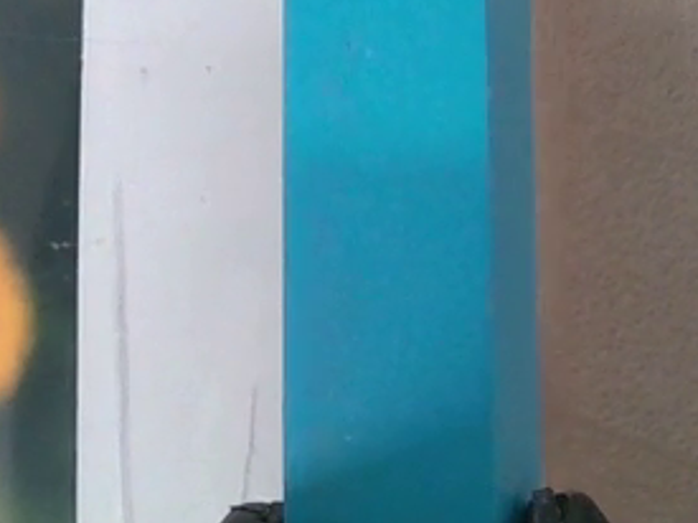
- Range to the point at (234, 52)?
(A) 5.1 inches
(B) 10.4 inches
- (A) 5.1 inches
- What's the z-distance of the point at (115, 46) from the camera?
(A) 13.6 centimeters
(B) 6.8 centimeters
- (A) 13.6 centimeters
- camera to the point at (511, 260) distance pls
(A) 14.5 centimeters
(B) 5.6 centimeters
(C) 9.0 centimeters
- (C) 9.0 centimeters
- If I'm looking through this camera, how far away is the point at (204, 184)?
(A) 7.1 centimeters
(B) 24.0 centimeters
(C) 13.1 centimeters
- (C) 13.1 centimeters
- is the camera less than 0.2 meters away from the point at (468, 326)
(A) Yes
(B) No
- (A) Yes
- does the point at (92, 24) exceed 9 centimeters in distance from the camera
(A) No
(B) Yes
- (B) Yes
